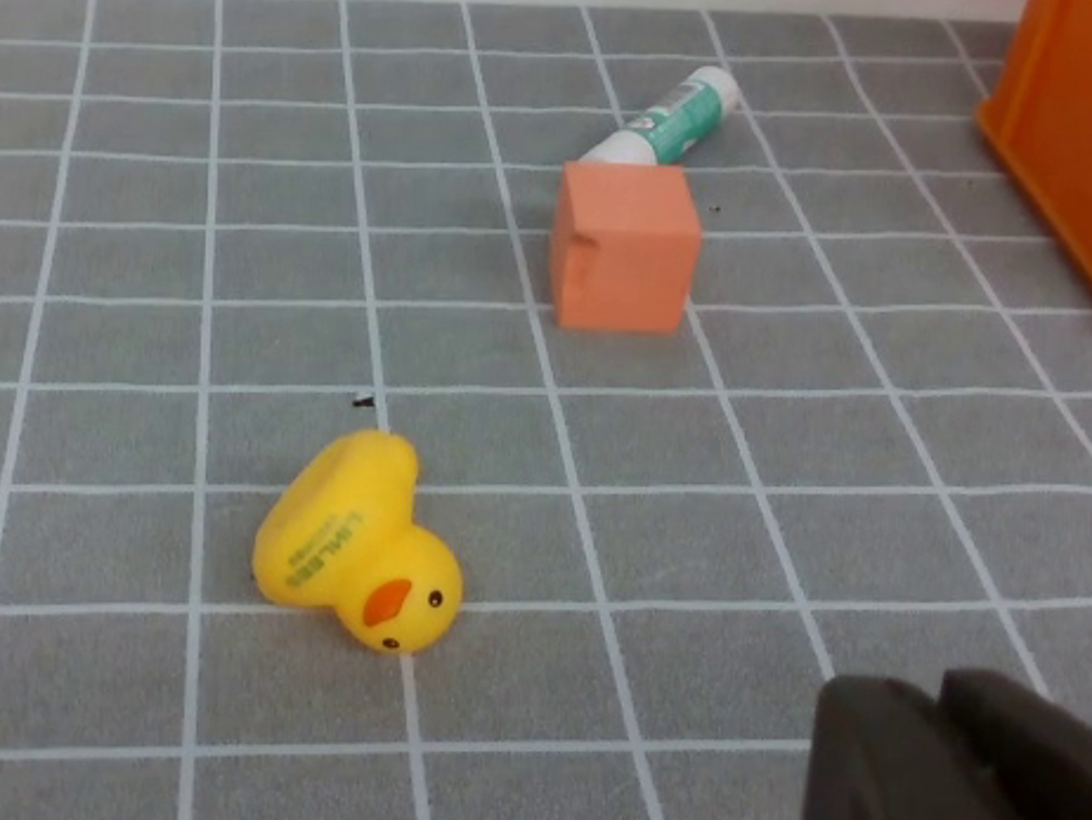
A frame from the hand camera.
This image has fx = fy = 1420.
farther from camera (the orange cube vs the rubber duck): The orange cube
breadth of the rubber duck: 5 centimeters
